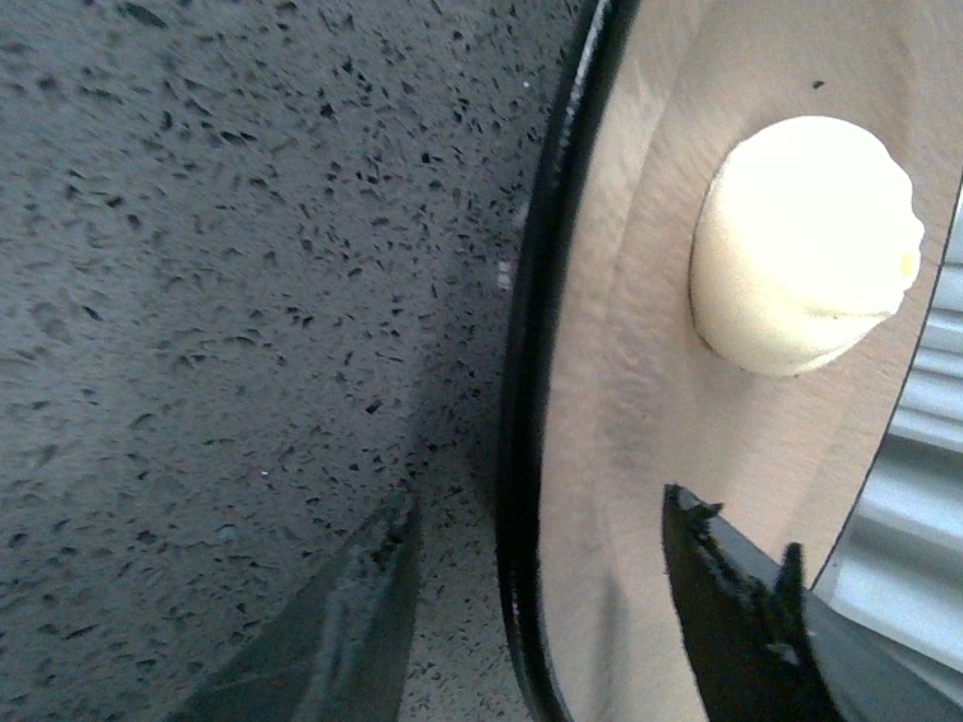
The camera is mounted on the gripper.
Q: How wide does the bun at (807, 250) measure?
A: roughly 45 millimeters
